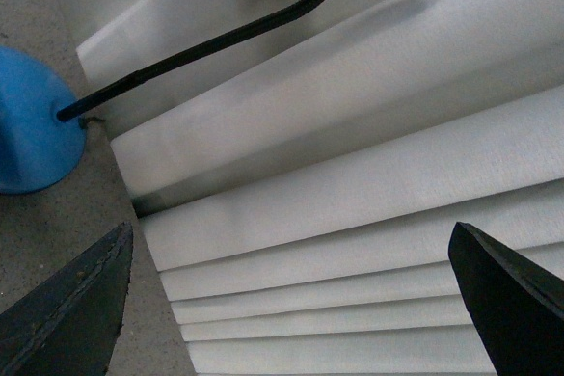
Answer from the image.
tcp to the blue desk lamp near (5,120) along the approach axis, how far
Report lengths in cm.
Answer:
21.6 cm
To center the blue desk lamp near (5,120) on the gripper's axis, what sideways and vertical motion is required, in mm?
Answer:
222 mm left, 72 mm down
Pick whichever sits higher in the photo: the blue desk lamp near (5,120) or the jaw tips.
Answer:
the blue desk lamp near (5,120)
